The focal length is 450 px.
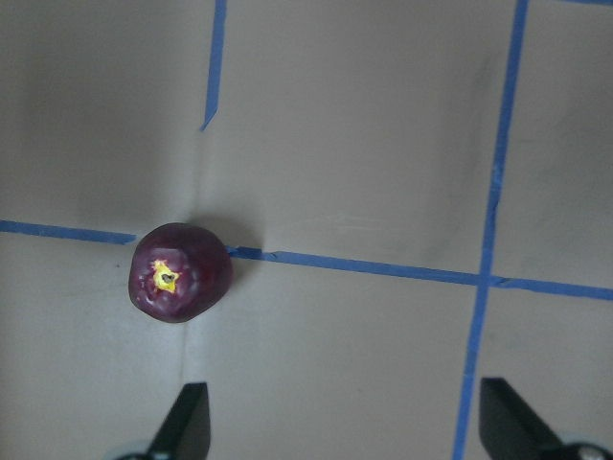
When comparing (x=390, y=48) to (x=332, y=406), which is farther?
(x=332, y=406)

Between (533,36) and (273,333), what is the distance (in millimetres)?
326

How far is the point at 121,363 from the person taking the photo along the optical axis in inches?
15.68

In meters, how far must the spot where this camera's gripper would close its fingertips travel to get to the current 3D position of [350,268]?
0.22

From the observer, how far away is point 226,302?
1.276ft

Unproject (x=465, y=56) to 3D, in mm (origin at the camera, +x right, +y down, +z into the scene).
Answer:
(127, -141, 360)

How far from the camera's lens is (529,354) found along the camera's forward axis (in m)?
0.38

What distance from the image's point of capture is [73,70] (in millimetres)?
376

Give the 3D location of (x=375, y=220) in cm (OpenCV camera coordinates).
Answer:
(5.7, -0.8, 37.6)

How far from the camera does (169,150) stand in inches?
14.90

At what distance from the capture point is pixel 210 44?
0.37m

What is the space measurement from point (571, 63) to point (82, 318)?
466 millimetres

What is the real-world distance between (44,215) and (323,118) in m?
0.26

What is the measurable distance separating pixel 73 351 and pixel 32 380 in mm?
50

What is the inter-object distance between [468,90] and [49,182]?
0.36m

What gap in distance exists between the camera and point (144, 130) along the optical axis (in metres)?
0.38

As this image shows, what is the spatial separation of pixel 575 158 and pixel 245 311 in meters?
0.30

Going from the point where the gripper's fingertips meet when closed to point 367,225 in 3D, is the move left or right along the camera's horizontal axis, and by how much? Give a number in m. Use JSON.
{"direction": "right", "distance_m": 0.038}

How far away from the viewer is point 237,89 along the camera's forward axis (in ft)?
1.22

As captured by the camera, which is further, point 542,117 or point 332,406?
point 332,406

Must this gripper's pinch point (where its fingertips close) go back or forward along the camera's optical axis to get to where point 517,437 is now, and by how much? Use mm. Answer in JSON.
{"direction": "back", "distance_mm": 42}

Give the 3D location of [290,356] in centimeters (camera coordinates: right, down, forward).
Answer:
(-1.6, 11.0, 39.0)

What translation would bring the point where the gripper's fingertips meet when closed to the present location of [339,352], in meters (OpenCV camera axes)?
(0.015, 0.049, 0.228)

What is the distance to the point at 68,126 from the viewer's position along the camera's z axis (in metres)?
0.38
